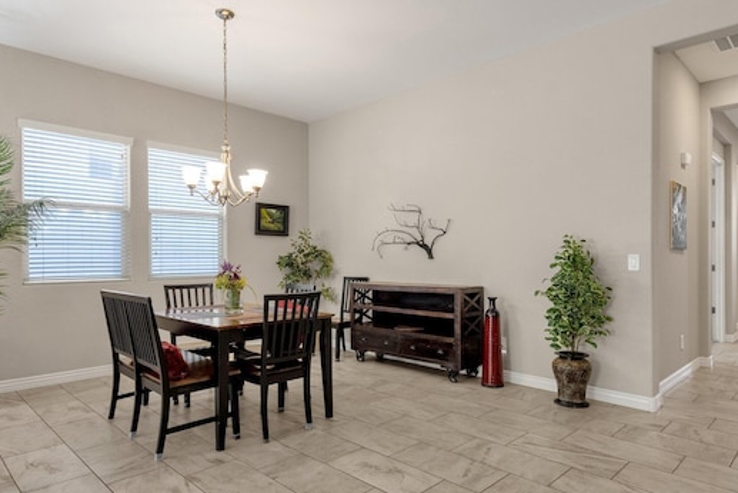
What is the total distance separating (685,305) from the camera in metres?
4.39

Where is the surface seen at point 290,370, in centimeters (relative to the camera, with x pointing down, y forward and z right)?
(82, 320, -51)

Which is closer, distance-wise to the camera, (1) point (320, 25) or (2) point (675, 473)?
(2) point (675, 473)

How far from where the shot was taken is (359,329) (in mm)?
5332

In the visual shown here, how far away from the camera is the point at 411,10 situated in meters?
3.64

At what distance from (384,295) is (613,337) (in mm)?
2388

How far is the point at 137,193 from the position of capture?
16.5 feet

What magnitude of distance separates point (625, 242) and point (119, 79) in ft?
16.0

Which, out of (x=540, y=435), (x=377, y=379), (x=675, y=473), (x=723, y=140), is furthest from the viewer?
(x=723, y=140)

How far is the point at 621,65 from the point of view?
3.73 meters

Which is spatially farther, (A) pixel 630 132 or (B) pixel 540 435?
(A) pixel 630 132

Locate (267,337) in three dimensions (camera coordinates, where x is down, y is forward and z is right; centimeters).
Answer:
(57, 302, -63)

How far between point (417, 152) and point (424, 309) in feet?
5.51

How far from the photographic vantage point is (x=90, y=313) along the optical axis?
15.3 ft

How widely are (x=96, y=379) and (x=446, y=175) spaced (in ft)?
12.8

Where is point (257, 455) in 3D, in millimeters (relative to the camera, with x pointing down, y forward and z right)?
(1205, 2800, -642)

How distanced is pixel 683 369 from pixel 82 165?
5.87 meters

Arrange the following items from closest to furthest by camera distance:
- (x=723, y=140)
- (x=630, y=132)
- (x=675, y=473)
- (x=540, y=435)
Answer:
(x=675, y=473) < (x=540, y=435) < (x=630, y=132) < (x=723, y=140)

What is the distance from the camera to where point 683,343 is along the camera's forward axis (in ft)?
14.2

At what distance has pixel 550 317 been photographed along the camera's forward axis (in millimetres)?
3727

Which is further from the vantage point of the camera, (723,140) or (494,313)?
(723,140)

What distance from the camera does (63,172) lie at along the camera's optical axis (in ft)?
15.0

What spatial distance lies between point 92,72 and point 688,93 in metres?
5.58
